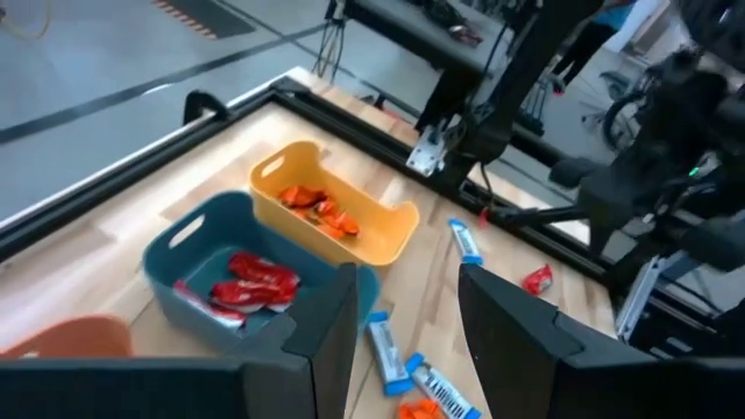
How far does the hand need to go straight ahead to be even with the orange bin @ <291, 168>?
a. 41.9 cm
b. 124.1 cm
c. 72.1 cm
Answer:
a
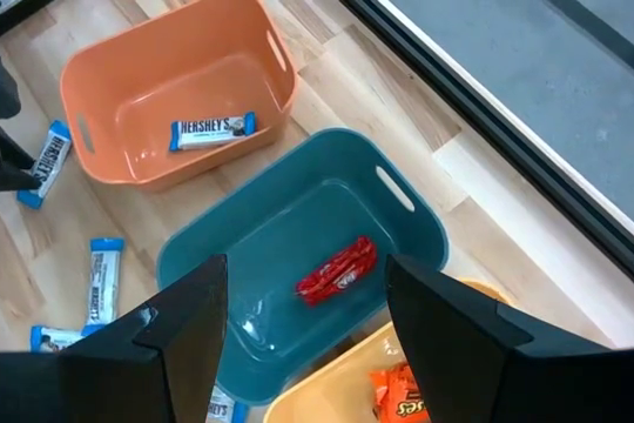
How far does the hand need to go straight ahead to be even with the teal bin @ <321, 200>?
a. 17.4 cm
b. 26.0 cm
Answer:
b
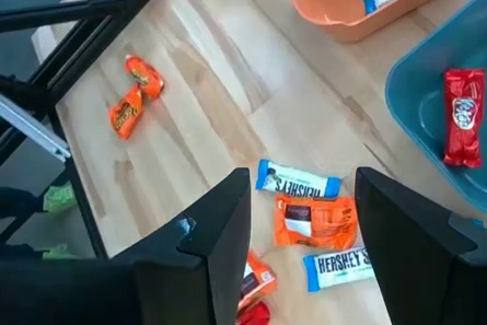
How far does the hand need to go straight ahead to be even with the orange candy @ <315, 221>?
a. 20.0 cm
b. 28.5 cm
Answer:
a
